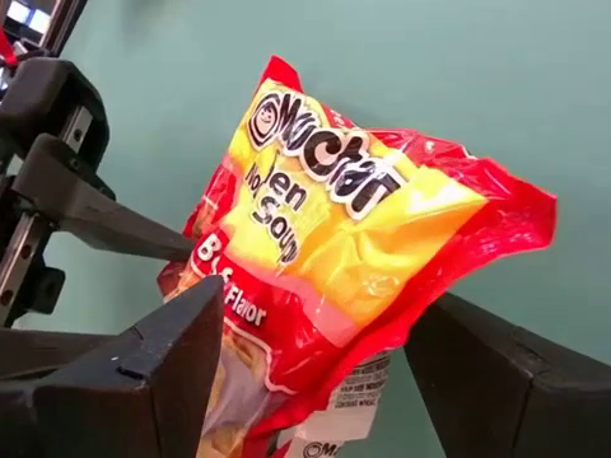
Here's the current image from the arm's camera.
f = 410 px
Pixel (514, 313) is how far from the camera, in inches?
Estimated at 4.7 inches.
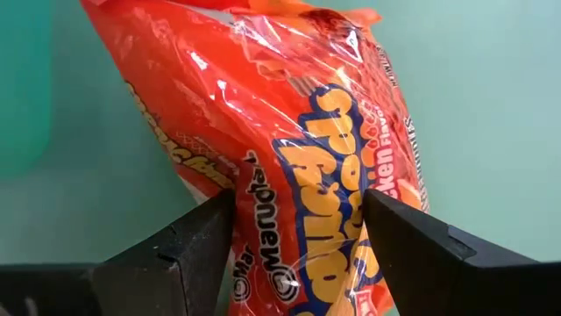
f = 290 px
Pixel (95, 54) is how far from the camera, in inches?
Estimated at 4.6 inches.
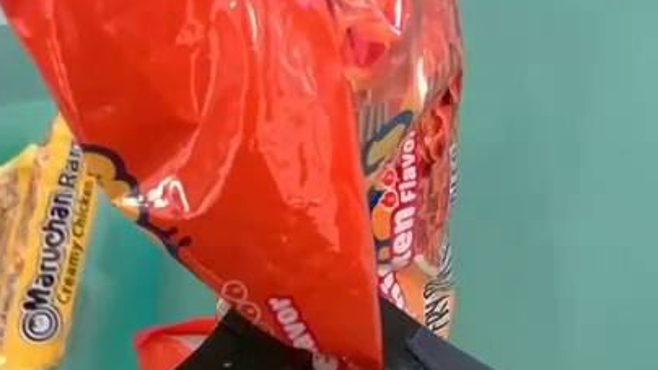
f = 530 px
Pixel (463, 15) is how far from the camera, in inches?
Estimated at 11.8 inches.
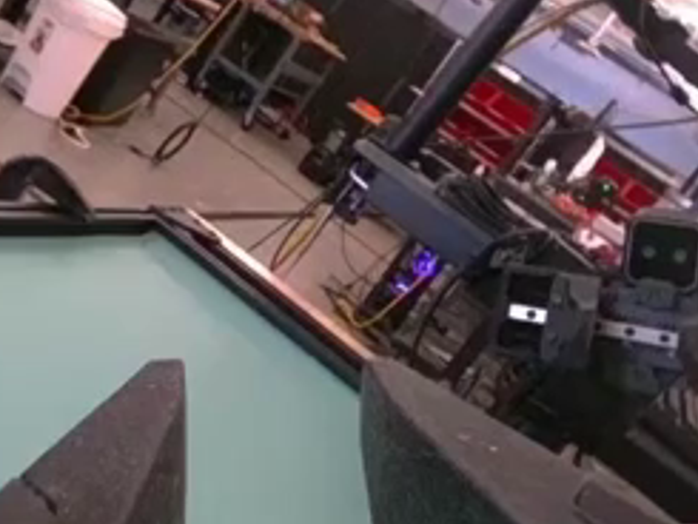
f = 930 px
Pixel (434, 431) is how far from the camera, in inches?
Estimated at 3.4 inches.
